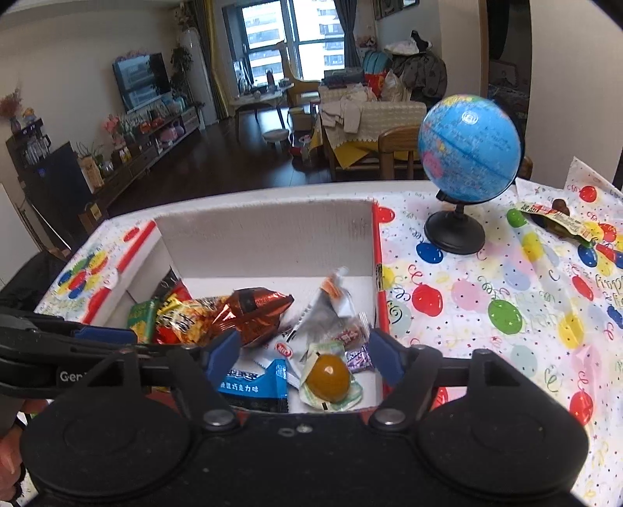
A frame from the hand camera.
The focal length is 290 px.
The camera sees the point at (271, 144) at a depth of 2.95 metres.
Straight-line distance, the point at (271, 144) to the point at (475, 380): 3.22 metres.
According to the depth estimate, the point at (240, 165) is 2.63 metres from the camera.
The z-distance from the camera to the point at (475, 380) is 0.07 metres.
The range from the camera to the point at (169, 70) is 3.22 metres.
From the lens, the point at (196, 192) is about 2.36 metres away.
